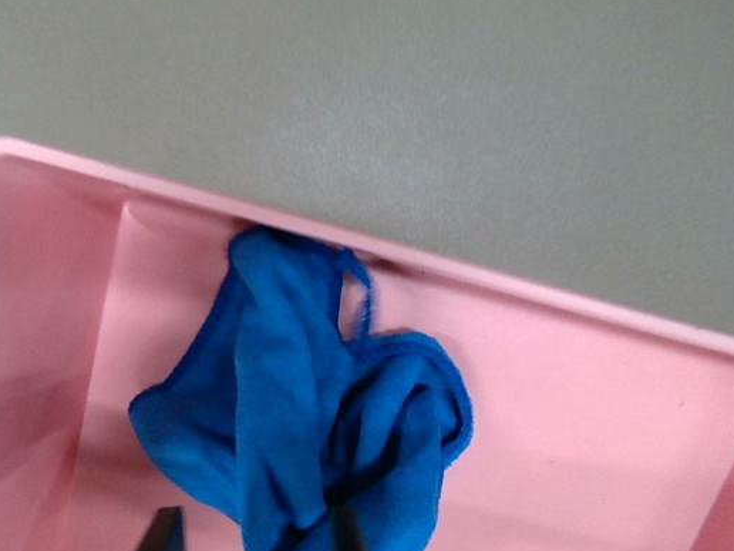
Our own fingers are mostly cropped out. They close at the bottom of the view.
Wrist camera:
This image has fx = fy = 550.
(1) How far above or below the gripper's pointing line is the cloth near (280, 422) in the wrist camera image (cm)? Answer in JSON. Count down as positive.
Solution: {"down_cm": -2.4}
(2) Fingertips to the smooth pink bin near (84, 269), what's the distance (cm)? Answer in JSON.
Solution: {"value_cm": 12.5}
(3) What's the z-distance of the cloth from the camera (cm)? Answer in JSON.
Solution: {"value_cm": 20.1}
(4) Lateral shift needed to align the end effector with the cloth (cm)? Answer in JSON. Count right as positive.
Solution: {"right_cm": 0.7}
